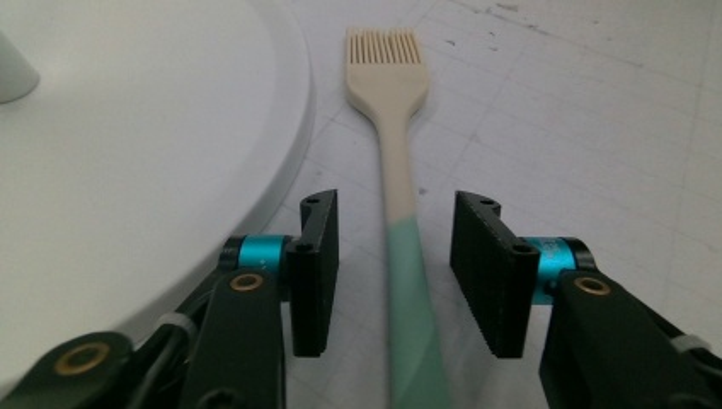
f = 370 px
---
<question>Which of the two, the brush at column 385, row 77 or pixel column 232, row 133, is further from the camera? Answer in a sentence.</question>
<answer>I think the brush at column 385, row 77.</answer>
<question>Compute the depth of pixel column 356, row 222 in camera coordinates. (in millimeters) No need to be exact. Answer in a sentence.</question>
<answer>The depth is 119 mm.</answer>
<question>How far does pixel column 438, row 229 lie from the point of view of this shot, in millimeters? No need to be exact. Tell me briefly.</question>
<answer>Maybe 119 mm.</answer>
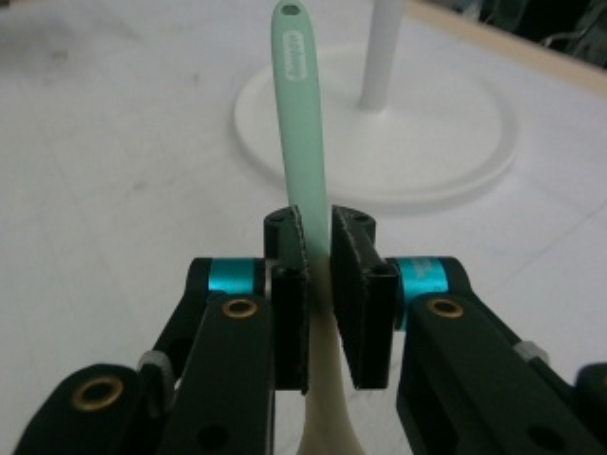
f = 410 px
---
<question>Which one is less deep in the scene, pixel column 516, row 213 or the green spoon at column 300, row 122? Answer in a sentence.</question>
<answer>The nearer one is the green spoon at column 300, row 122.</answer>
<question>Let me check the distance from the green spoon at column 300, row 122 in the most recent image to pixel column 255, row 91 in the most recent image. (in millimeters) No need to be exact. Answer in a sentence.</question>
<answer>It's about 223 mm.</answer>
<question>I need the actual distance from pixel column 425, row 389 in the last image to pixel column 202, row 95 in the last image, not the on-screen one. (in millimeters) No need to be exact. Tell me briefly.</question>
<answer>Approximately 324 mm.</answer>
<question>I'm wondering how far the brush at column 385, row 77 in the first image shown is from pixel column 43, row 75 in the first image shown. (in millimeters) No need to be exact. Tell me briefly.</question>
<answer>126 mm or so.</answer>
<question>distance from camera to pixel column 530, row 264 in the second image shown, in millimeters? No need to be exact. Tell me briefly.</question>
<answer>Approximately 230 mm.</answer>
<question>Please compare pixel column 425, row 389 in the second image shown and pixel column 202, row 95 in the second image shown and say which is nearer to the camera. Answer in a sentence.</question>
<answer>That would be pixel column 425, row 389 in the second image shown.</answer>
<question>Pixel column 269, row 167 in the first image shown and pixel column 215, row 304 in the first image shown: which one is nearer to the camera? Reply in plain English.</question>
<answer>Going with pixel column 215, row 304 in the first image shown.</answer>
